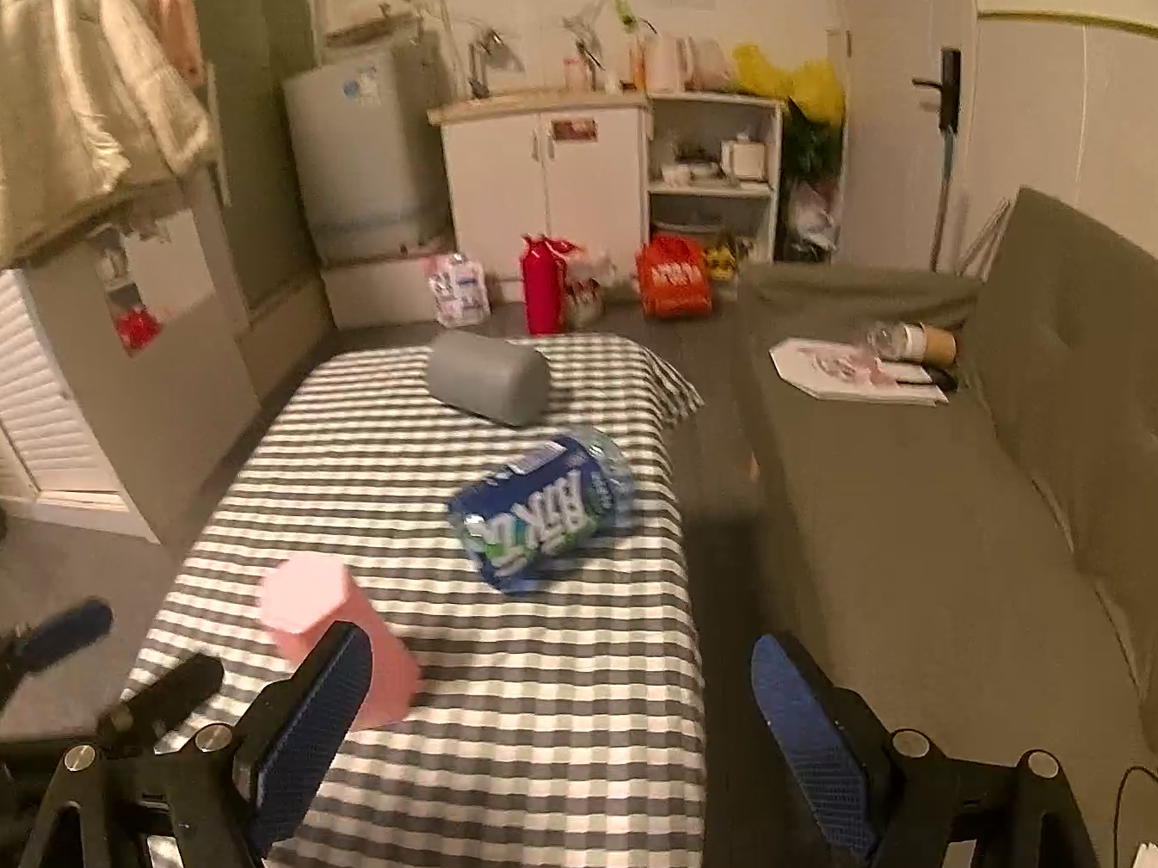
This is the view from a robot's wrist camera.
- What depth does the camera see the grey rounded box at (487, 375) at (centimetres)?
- About 44.6 cm.
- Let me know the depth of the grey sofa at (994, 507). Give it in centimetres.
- About 62.2 cm.
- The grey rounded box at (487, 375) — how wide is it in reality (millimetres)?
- About 73 mm.
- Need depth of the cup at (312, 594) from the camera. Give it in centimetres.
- About 22.8 cm.
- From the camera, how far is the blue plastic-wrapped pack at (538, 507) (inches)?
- About 12.4 in.
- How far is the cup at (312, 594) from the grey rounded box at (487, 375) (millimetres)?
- About 267 mm.
